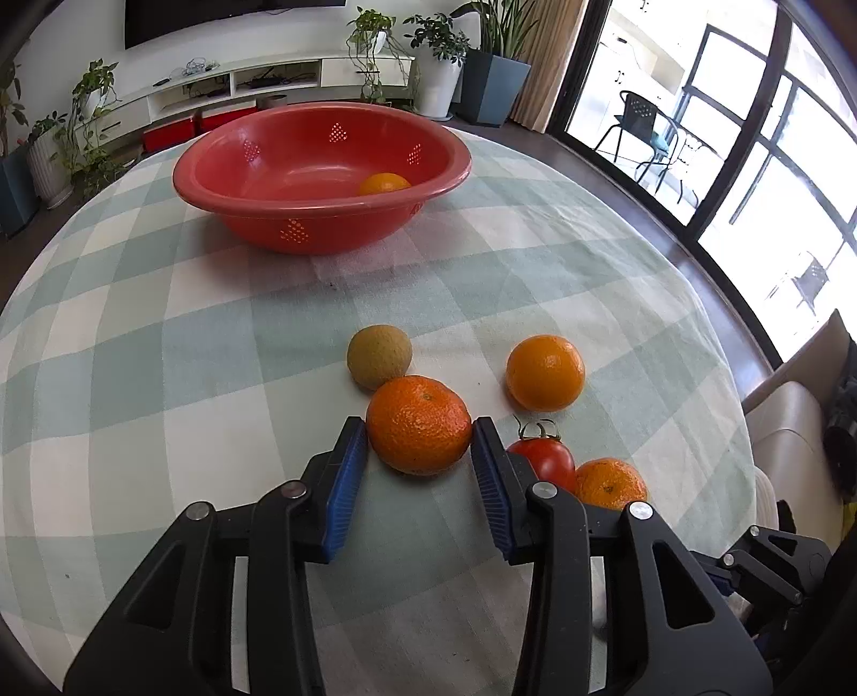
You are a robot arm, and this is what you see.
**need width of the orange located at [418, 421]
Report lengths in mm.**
38 mm.

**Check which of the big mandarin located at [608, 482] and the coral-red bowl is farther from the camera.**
The coral-red bowl.

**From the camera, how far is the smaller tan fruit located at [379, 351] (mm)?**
133 mm.

